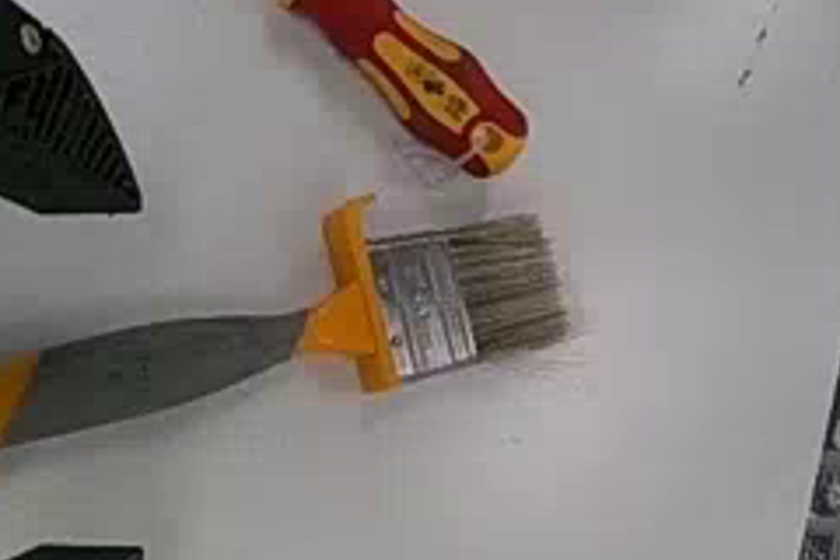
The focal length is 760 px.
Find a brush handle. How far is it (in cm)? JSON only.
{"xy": [117, 376], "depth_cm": 20.2}
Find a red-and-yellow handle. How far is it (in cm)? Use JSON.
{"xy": [428, 75], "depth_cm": 26.3}
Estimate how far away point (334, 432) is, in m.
0.254
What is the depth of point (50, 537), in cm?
20.4
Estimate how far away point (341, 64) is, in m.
0.271
